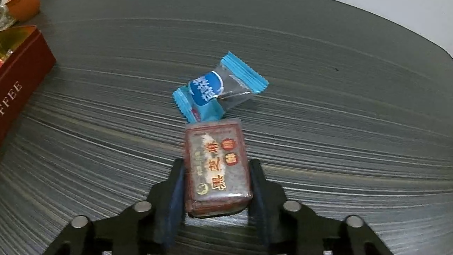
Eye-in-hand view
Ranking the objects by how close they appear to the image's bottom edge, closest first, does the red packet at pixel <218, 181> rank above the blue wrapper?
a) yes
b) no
a
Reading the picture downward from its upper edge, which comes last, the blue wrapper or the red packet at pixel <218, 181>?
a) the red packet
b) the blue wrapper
a
